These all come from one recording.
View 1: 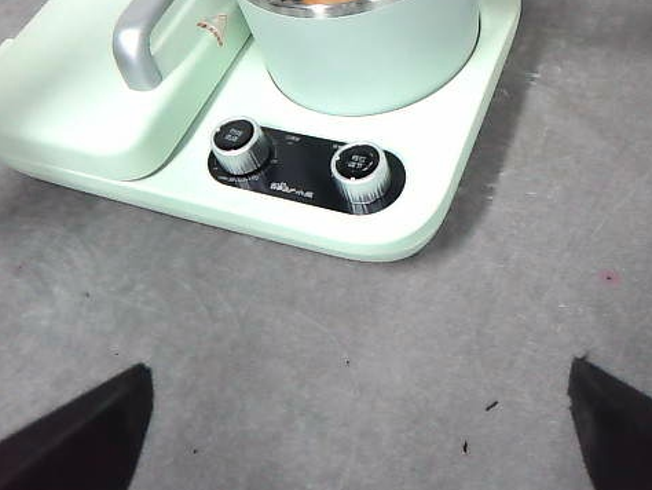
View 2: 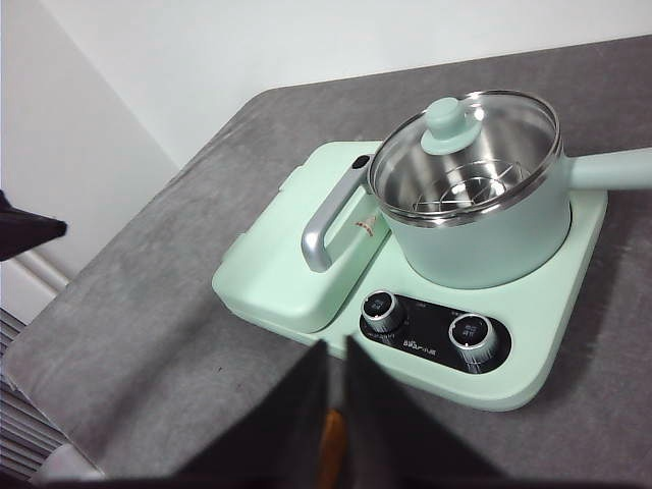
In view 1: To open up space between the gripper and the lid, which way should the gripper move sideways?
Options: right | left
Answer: right
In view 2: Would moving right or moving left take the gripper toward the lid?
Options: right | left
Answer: right
